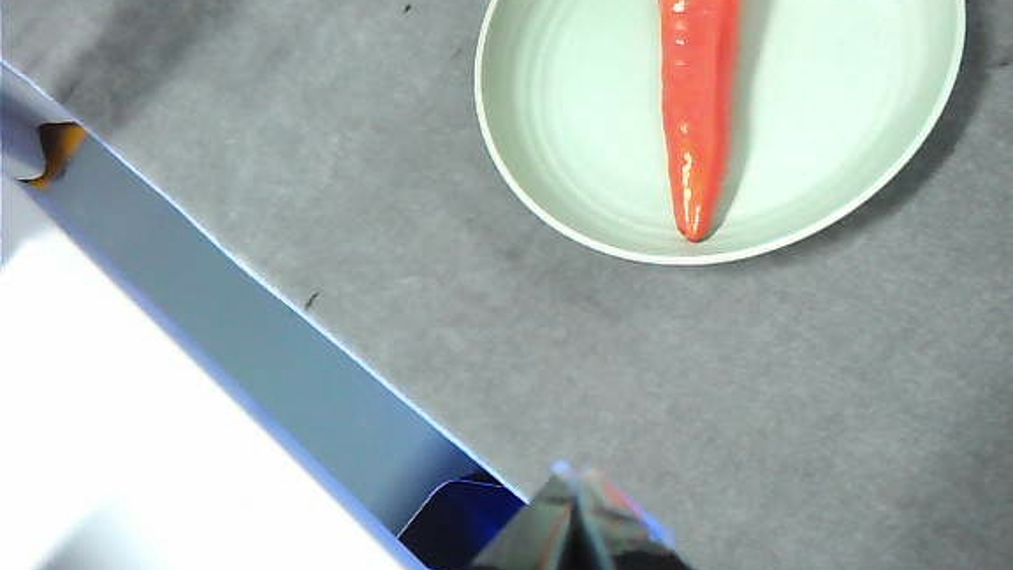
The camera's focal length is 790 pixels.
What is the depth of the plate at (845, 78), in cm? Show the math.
Actual size: about 19.0 cm
Opposite edges: (473, 92), (950, 92)
Apparent size = 950 - 473 = 477 px
Distance from the camera = focal length * actual size / apparent size = 790 * 19.0 / 477 = 31.5 cm
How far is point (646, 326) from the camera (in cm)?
32.6
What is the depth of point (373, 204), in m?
0.376
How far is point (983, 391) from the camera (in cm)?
28.4
